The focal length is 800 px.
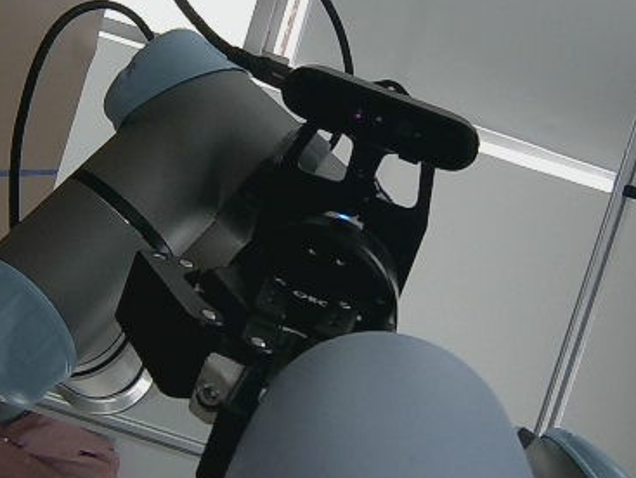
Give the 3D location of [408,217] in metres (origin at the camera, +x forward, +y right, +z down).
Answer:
(0.397, 0.044, -0.011)

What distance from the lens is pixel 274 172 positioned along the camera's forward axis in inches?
15.48

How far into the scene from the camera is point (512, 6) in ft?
7.417

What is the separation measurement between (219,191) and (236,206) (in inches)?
0.57

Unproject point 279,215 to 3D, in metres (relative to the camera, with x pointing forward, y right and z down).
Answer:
(0.392, -0.019, -0.012)

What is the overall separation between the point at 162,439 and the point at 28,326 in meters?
0.973

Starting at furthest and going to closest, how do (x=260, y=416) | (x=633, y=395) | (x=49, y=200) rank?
(x=633, y=395), (x=49, y=200), (x=260, y=416)

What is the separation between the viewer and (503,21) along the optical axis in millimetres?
2268

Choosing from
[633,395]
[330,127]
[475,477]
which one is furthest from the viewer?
[633,395]

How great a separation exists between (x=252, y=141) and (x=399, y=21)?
1905mm

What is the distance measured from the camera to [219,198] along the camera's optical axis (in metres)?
0.494

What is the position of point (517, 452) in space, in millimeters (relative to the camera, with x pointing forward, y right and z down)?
(168, 41, 44)

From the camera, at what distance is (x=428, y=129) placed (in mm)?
358

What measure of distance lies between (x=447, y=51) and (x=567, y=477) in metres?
1.792

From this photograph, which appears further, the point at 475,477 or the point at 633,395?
the point at 633,395

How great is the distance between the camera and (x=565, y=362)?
1.430 meters

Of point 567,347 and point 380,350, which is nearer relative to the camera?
point 380,350

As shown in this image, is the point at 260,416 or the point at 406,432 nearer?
the point at 406,432

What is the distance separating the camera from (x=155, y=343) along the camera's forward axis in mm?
289

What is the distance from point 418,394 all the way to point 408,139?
21.1cm

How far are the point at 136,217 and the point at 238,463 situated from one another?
32.0 centimetres

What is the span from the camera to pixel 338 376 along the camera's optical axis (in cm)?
17.7

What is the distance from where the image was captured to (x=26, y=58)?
43.44 inches
